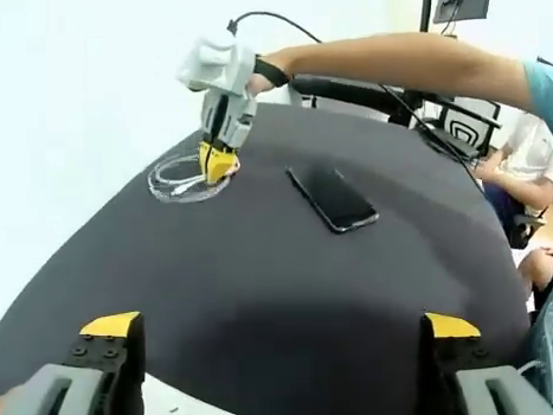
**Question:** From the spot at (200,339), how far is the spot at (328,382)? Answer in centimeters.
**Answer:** 12.3

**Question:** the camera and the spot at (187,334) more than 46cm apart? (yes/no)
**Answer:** no

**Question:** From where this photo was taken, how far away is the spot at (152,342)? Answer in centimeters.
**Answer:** 19.7

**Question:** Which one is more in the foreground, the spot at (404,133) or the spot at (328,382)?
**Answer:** spot at (328,382)

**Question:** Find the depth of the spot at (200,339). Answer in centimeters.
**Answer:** 20.6

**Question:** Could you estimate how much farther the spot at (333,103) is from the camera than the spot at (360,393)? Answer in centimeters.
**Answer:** 109.8

